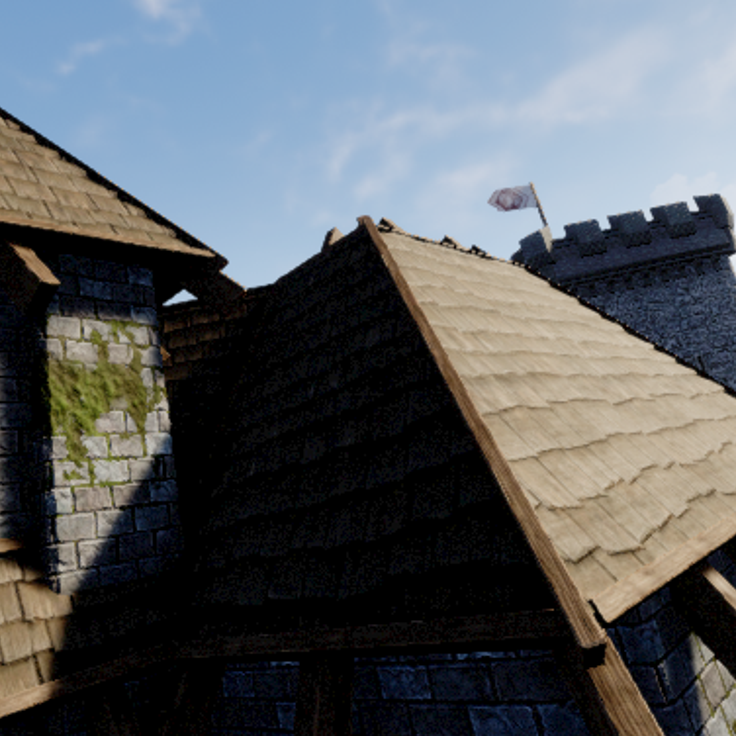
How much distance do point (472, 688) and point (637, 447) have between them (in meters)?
1.98

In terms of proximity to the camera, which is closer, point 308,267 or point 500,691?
point 500,691

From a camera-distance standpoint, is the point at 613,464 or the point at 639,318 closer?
the point at 613,464

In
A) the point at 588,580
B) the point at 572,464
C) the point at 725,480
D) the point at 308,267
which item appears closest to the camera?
the point at 588,580

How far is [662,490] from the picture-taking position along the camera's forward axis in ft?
13.1

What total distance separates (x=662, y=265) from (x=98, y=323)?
110 ft

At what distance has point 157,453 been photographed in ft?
16.5

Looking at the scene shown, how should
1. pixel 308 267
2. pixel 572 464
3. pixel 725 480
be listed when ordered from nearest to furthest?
pixel 572 464 < pixel 725 480 < pixel 308 267

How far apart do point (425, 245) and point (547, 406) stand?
9.27ft

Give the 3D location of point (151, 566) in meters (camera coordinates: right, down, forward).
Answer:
(-1.58, 1.41, 4.75)

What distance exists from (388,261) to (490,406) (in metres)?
1.93

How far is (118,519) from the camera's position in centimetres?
467

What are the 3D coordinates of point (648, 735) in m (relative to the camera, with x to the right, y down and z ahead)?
(0.92, 1.18, 2.23)

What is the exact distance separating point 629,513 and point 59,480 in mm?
3661

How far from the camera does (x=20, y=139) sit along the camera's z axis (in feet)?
18.5

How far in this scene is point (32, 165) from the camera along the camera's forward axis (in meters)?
5.31

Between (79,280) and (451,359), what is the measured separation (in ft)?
10.0

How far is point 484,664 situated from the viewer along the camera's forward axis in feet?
11.1

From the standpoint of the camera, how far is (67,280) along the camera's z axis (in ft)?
16.0

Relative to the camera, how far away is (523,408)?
4.04 meters

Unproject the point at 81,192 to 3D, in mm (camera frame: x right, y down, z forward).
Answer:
(-2549, -1578, 5374)

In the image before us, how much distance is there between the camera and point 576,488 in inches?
133

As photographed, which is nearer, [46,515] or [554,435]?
[554,435]
